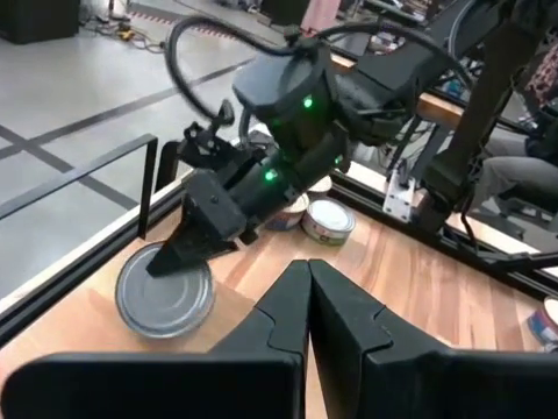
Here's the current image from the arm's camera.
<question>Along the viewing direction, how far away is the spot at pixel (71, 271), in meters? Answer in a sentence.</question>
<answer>Its depth is about 0.410 m.</answer>
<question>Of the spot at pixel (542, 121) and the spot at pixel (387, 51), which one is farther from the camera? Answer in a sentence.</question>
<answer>It's the spot at pixel (542, 121).</answer>
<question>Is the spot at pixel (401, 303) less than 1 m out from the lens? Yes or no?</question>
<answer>yes</answer>
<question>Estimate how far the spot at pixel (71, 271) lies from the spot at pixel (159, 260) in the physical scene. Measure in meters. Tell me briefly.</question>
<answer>Approximately 0.154 m.</answer>
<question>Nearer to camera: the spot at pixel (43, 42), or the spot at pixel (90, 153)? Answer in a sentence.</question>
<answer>The spot at pixel (90, 153) is nearer the lens.</answer>
